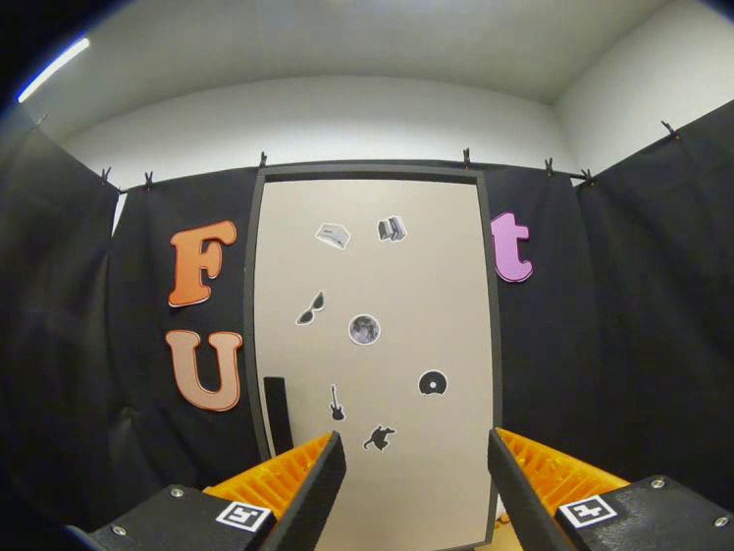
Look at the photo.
[request] How far from the camera would you say pixel 556,291 is?
[reply] It's 40.1 inches away.
[request] Estimate the camera's range to pixel 493,174.
[reply] Around 46.7 inches.
[request] Report the depth value at pixel 210,469.
[reply] Maybe 32.8 inches.
[request] Pixel 353,498 — depth?
[reply] Roughly 14.4 inches.
[request] If I'm looking through this camera, how far away is pixel 513,424?
[reply] About 36.2 inches.
[request] Range to pixel 613,273?
[reply] Looks like 36.2 inches.
